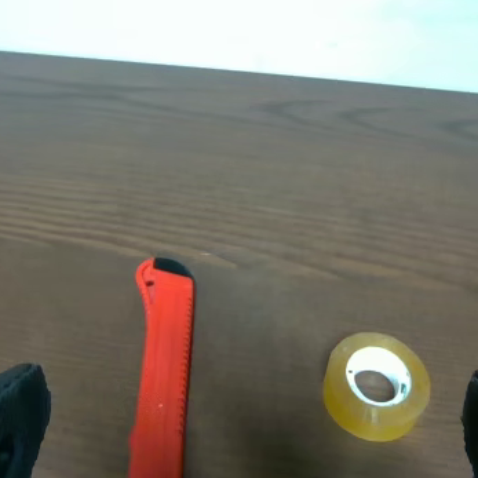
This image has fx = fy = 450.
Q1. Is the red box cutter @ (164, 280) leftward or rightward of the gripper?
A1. Left

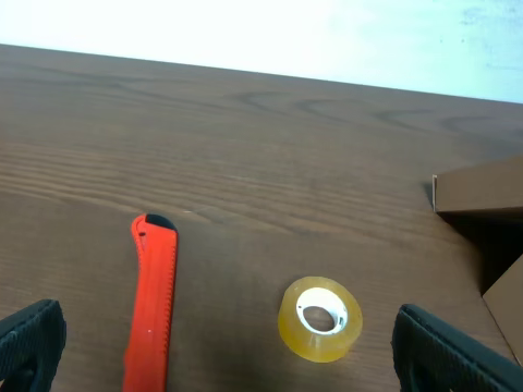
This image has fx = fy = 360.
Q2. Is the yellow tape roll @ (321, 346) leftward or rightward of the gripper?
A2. Right

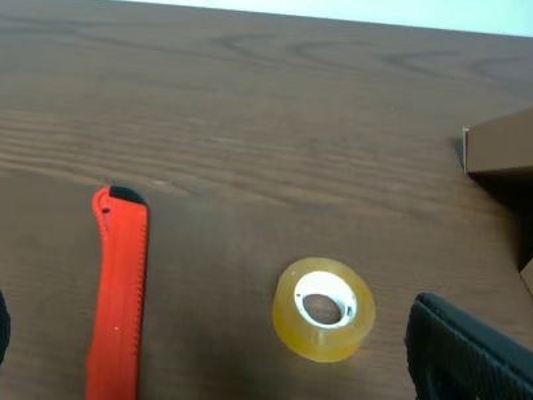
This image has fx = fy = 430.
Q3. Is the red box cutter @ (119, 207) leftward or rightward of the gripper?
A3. Left

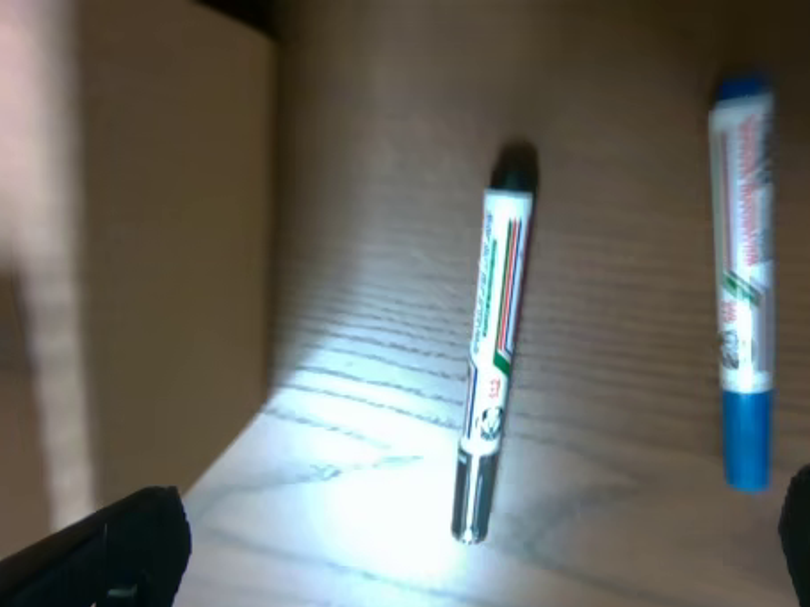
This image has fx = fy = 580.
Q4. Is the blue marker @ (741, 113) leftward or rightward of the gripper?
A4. Right

